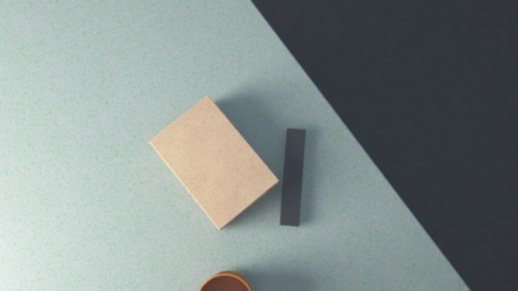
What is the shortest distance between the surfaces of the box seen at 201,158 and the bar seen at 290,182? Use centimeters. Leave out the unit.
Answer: 0.6
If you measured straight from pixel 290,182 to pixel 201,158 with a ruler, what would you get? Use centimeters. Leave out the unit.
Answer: 11.7
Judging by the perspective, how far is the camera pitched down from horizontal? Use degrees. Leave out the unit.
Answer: 80
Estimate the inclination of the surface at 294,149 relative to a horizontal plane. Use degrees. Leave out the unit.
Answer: 0
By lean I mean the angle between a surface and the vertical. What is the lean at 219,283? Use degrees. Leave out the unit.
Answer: 90
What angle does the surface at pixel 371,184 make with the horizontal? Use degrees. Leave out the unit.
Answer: 0
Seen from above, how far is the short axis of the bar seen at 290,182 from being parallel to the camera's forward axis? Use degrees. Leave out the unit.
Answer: 85
